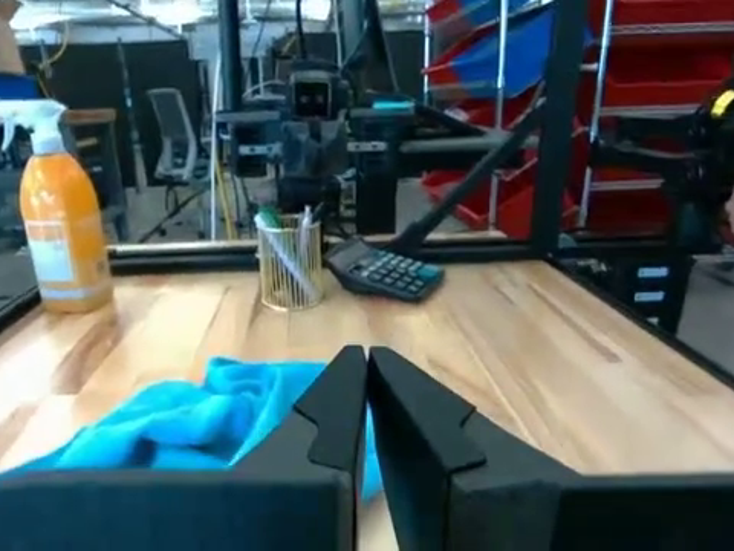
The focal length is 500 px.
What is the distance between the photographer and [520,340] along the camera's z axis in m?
0.573

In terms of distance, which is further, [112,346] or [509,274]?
[509,274]

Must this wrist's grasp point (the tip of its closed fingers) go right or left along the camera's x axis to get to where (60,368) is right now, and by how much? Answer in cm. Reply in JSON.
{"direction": "left", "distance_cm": 32.0}

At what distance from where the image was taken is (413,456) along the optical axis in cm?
7.3

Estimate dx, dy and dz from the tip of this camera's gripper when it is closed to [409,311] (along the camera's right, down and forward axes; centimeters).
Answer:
(5.3, 2.7, 54.5)

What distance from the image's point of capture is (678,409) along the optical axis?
1.430 feet

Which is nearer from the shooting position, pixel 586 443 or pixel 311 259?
pixel 586 443

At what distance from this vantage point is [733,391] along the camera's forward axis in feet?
1.530

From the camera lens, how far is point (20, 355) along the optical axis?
51.1 centimetres

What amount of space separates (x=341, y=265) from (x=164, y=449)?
437 millimetres

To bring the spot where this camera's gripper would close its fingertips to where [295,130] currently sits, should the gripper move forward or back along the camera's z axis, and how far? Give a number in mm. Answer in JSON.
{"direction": "forward", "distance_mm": 444}

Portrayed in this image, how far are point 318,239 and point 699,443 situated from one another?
45.3cm

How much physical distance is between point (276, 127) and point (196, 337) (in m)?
0.262

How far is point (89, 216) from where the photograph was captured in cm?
62.6

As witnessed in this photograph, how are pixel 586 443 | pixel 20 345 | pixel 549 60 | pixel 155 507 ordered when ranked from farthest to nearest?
pixel 549 60 > pixel 20 345 > pixel 586 443 > pixel 155 507

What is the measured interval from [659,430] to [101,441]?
1.391 feet

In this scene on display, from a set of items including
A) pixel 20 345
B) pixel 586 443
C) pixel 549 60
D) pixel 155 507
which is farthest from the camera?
pixel 549 60

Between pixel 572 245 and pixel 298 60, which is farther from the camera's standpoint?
pixel 572 245

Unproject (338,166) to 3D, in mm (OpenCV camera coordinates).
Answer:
(-35, -131, 593)

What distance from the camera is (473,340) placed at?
57.2cm

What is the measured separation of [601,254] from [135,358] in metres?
0.742

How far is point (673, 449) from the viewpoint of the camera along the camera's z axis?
38.2 centimetres

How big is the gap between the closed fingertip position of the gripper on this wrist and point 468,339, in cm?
47.9

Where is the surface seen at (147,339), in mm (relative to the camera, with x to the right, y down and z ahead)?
(-258, 75, 560)

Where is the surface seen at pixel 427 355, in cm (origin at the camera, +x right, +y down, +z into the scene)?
(6.3, 8.5, 53.5)

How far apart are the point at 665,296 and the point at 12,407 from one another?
37.11 inches

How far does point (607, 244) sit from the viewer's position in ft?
2.871
